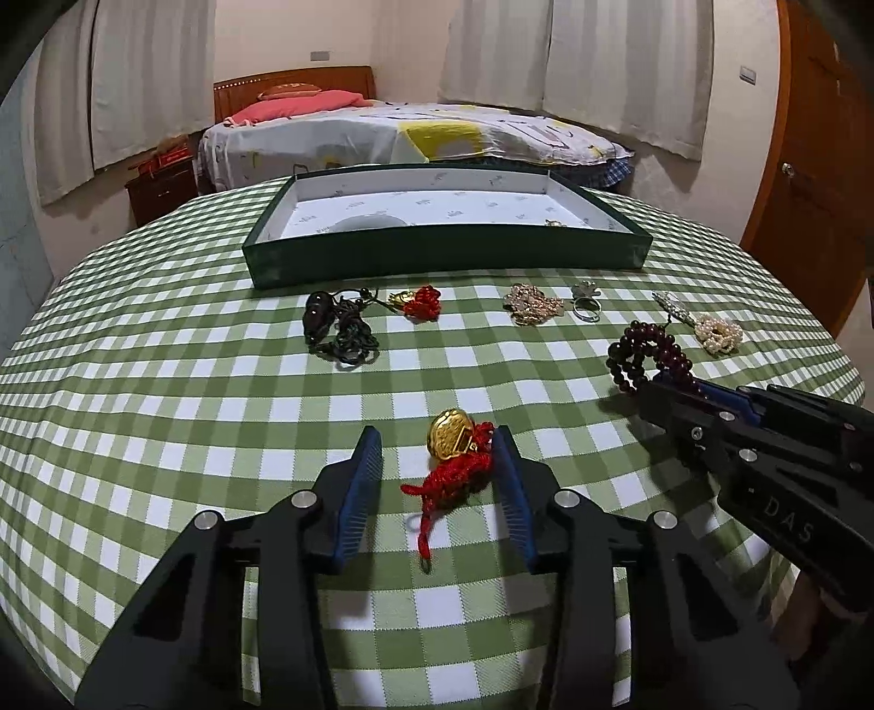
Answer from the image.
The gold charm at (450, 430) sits 4.7 inches from the camera.
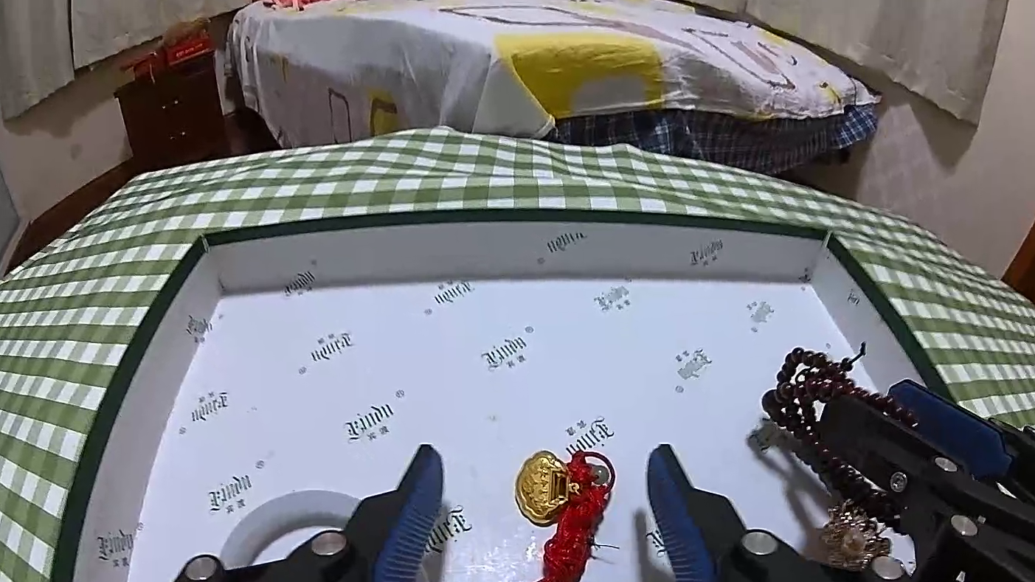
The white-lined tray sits 6.3 inches from the camera.
